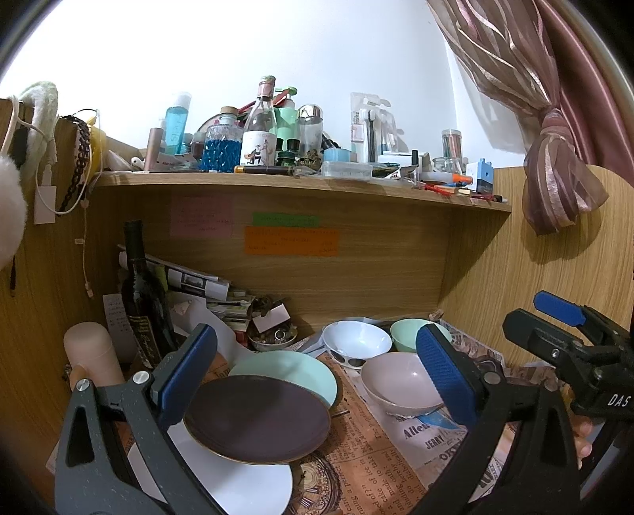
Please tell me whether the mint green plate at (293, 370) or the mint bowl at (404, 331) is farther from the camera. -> The mint bowl
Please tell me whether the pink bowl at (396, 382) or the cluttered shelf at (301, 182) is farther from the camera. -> The pink bowl
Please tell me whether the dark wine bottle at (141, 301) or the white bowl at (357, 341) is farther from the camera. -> The white bowl
